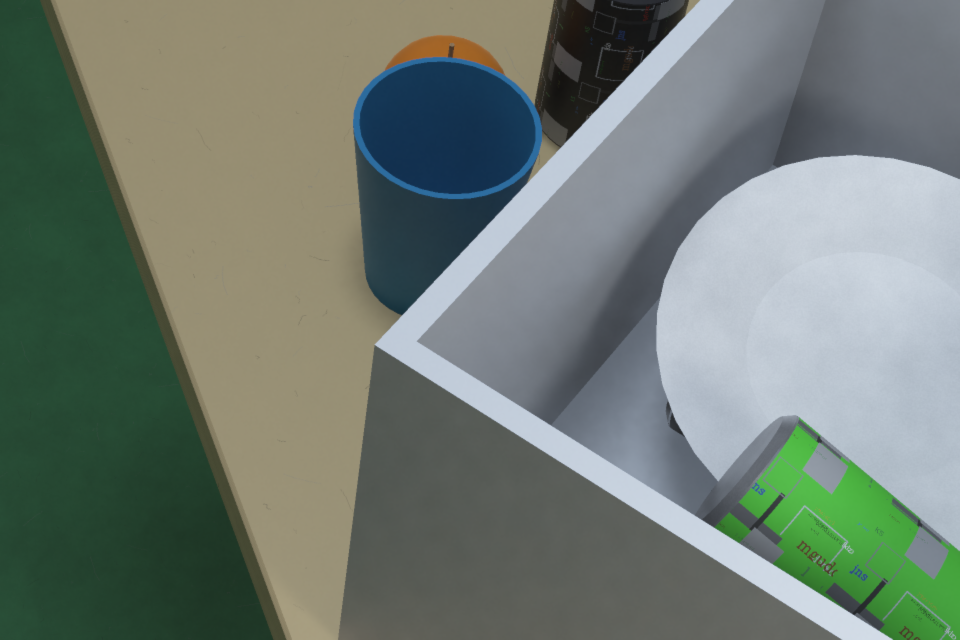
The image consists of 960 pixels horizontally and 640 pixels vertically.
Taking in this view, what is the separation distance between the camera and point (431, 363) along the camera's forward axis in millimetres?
847

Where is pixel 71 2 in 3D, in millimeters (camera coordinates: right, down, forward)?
(-219, -170, 1240)

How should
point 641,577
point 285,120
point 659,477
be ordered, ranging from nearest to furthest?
point 641,577 → point 659,477 → point 285,120

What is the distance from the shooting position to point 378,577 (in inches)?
37.91

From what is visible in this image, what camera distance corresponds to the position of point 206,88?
1.213m

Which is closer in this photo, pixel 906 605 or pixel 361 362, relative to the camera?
pixel 906 605

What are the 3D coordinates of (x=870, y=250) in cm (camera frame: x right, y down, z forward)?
(18.0, -3.2, 106.6)

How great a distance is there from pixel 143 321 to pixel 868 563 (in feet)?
4.774

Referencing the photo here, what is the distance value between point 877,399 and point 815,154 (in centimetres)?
20.4

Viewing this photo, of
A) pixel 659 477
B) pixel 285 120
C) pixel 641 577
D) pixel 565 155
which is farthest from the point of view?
pixel 285 120

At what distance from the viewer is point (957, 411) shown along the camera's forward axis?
103.3cm

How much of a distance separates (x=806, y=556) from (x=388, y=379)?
7.40 inches

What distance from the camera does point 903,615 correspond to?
36.08 inches

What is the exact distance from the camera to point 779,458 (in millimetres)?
920

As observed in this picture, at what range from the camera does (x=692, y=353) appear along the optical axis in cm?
102.4

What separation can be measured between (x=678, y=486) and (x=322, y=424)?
0.559 feet

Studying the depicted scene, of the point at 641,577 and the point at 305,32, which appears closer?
the point at 641,577

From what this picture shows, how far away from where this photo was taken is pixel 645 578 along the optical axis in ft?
2.767

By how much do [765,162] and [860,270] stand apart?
0.507ft

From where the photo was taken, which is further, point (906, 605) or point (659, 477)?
point (659, 477)

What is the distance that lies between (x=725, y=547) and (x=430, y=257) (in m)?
0.314

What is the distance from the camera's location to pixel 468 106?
1.111 m

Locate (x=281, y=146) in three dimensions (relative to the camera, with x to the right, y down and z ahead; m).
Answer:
(-0.102, -0.090, 1.194)
